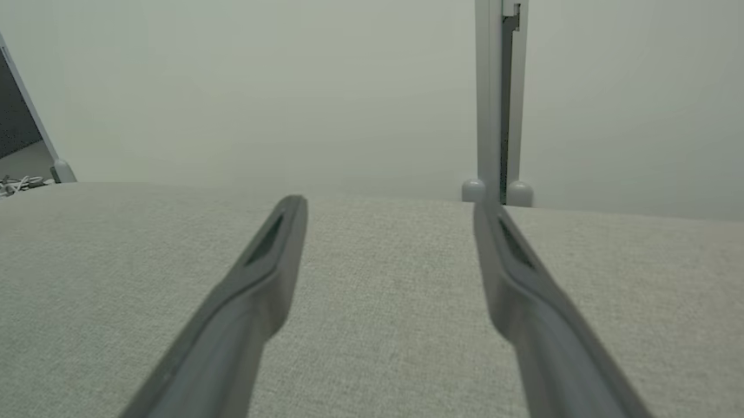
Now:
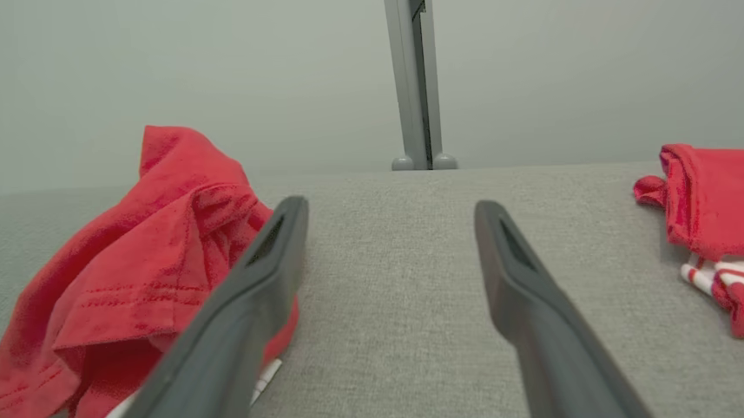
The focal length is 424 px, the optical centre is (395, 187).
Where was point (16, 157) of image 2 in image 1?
[95, 141]
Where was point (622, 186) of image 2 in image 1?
out of view
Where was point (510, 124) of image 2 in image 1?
[597, 156]
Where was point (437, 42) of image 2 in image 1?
[527, 63]
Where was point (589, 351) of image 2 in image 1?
on the gripper
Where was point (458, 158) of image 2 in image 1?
[535, 187]
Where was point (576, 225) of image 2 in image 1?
[707, 305]
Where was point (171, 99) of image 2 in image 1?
[246, 100]
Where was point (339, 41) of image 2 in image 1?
[421, 54]
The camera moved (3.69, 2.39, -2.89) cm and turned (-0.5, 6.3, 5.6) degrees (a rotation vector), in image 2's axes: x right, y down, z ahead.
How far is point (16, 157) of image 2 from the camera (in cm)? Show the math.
Same point in image 1: (95, 141)
Lens distortion: too large to triangulate
Depth ≈ 86.7 cm
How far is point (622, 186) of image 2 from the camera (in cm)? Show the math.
Same point in image 1: out of view, so can't triangulate
Depth ≈ 34.2 cm
